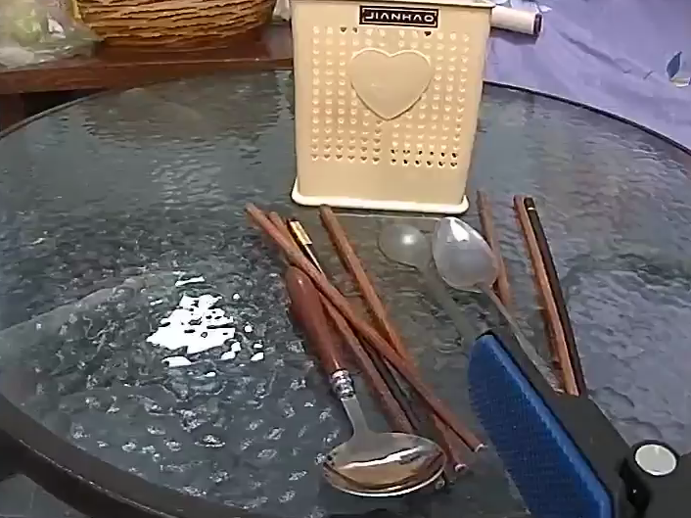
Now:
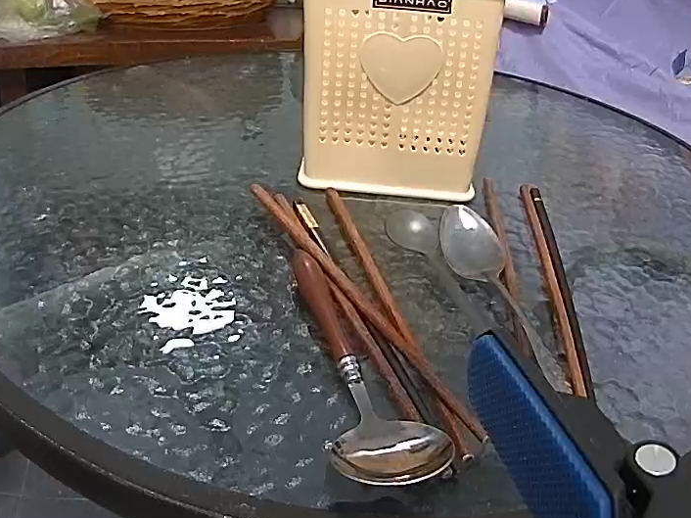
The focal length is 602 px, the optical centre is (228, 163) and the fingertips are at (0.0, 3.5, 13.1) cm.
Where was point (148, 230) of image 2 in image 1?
[144, 251]
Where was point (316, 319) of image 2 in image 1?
[309, 335]
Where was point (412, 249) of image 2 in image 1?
[405, 262]
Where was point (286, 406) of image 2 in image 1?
[279, 421]
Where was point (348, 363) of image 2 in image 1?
[341, 378]
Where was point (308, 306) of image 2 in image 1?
[301, 322]
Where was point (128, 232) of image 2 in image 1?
[124, 254]
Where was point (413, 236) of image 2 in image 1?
[406, 250]
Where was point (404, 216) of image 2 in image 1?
[397, 231]
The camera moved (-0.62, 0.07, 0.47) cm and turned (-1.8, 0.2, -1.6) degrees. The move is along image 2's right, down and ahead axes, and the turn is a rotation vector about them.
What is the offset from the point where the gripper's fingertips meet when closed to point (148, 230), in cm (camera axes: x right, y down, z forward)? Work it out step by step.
Match in image 1: (144, 251)
Lens distortion: small
Corrected for the turn = (144, 251) rotated by (1.8, -0.2, 1.6) degrees = (140, 229)
Shift in x = 140 - 148 = -8 px, too small to triangulate
Estimated depth ≈ 38.5 cm
Right of the camera = (x - centre x) * depth / focal length = (148 - 228) * 38.5 / 602 = -5.1 cm
Down from the camera = (y - centre y) * depth / focal length = (230 - 163) * 38.5 / 602 = 4.3 cm
Offset = (right, down, depth) - fingertips = (-5.1, 4.3, 38.5) - (0.0, 3.5, 13.1) = (-5.1, 0.8, 25.4) cm
Would closing now pinch that exact spot? no
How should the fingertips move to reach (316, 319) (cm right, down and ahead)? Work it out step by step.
Match in image 1: (309, 335)
Lens distortion: small
Corrected for the turn = (309, 335) rotated by (1.8, -0.2, 1.6) degrees = (302, 317)
Shift in x = 302 - 316 = -14 px
Pixels from centre = 302 - 228 = 74 px
Depth = (focal length * move right - pixels from centre * move ahead) / shift = (602 * (-0.62) - 74 * 0.47) / (-14) = (-373.24 - 34.78) / (-14) = -408.02 / (-14) = 29.1 cm
Right of the camera ≈ 4.4 cm
Down from the camera ≈ 7.8 cm
Offset = (right, down, depth) - fingertips = (4.4, 7.8, 29.1) - (0.0, 3.5, 13.1) = (4.4, 4.3, 16.0) cm
Would closing now pinch that exact spot? no
